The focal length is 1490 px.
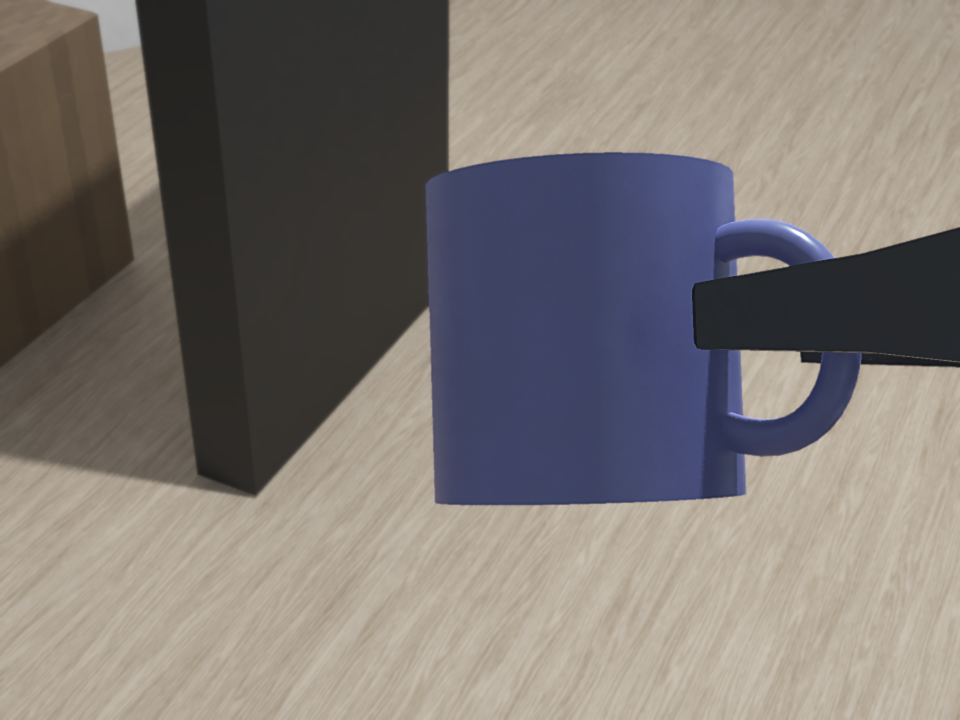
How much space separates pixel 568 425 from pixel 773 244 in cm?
7.2

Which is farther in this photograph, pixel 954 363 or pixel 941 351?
pixel 954 363

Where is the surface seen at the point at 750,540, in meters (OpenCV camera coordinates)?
(0.290, 0.194, 1.597)

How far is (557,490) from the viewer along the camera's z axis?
380 mm

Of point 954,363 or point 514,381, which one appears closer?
point 514,381

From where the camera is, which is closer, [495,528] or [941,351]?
[941,351]

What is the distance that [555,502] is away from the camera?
380 millimetres

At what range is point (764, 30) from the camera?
263.0cm

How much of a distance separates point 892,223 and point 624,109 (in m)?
0.489

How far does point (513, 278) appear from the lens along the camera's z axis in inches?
15.22

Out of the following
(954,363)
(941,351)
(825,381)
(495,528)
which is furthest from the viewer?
(495,528)

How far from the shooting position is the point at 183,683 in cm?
142.7

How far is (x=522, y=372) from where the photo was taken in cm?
38.4

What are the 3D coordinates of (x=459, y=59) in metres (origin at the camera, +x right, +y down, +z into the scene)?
(-0.035, -0.509, 2.519)

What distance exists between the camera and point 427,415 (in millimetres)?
1757

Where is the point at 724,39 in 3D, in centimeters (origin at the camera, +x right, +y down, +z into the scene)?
(42.7, -56.0, 259.8)

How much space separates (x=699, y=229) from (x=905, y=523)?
1311 millimetres

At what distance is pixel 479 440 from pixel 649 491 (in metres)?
0.047

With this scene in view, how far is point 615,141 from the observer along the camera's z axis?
2.298 metres

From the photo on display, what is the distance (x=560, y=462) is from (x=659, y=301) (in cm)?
4.9

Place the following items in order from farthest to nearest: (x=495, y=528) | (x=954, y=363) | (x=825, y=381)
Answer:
1. (x=495, y=528)
2. (x=954, y=363)
3. (x=825, y=381)

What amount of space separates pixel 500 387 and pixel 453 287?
0.032m

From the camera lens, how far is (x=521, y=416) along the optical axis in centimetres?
38.4
